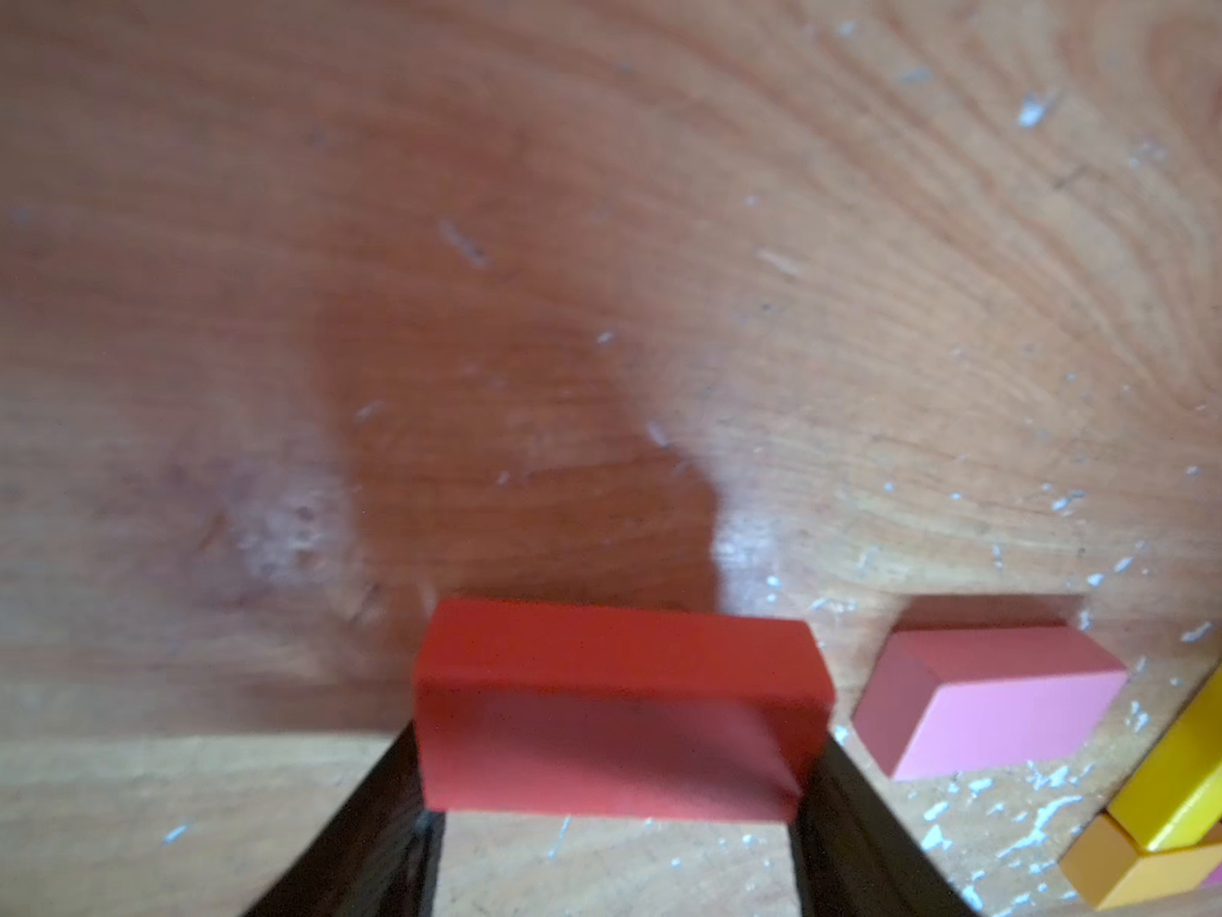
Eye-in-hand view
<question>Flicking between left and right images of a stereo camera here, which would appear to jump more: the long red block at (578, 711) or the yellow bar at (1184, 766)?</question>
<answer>the long red block</answer>
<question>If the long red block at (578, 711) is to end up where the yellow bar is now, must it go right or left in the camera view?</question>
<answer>right</answer>
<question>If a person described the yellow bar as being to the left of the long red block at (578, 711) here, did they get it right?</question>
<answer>no</answer>
